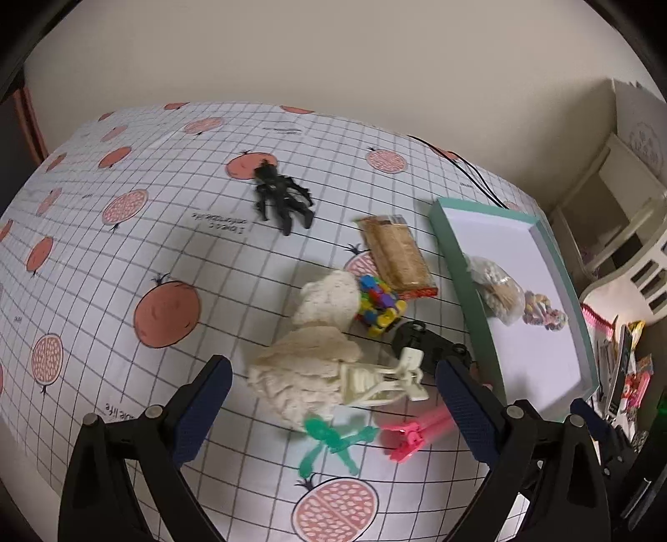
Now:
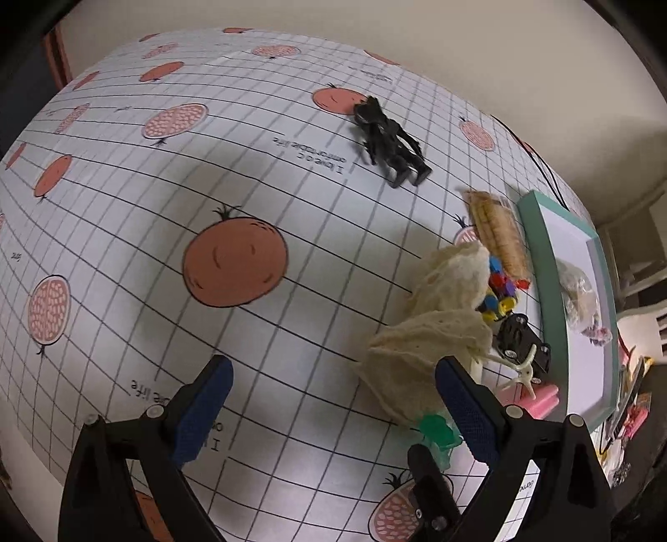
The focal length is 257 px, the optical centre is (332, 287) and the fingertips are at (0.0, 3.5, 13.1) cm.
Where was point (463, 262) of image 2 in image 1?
[313, 287]
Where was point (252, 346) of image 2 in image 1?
[179, 374]
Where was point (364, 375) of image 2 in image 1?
[257, 389]
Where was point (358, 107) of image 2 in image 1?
[256, 171]
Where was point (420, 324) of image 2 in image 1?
[280, 344]
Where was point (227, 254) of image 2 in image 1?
[161, 310]
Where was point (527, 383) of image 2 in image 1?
[407, 386]
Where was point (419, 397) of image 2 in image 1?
[298, 405]
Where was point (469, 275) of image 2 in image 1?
[321, 298]
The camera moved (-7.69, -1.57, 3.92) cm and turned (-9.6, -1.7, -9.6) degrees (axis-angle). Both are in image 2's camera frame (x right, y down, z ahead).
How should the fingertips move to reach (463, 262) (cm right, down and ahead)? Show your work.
In image 1: (313, 287)
Lens distortion: too large to triangulate
Estimated depth ≈ 12.9 cm
Right of the camera ≈ 7.3 cm
Down from the camera ≈ -1.4 cm
Offset = (right, down, depth) − fingertips = (7.3, -1.4, 12.9) − (0.0, 3.5, 13.1) = (7.3, -4.9, -0.2) cm
Between the fingers? no
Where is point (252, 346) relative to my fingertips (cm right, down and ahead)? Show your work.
In image 1: (179, 374)
Lens distortion: too large to triangulate
Estimated depth ≈ 14.1 cm
Right of the camera ≈ -4.6 cm
Down from the camera ≈ 3.5 cm
Offset = (right, down, depth) − fingertips = (-4.6, 3.5, 14.1) − (0.0, 3.5, 13.1) = (-4.6, 0.0, 1.0) cm
Between the fingers? maybe
